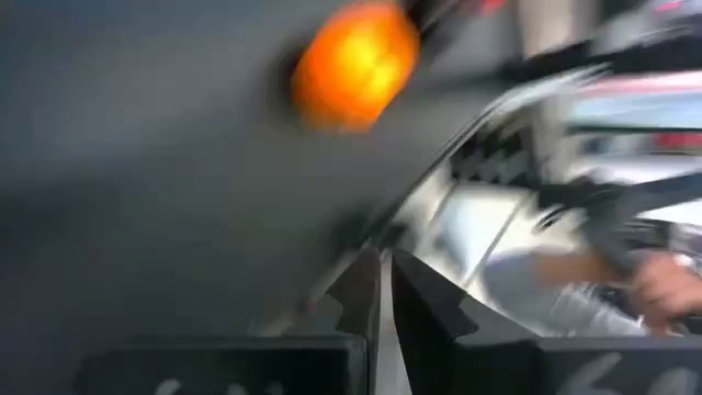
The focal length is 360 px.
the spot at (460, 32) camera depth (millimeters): 463
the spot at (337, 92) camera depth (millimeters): 247
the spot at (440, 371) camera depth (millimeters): 63
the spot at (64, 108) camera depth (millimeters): 173
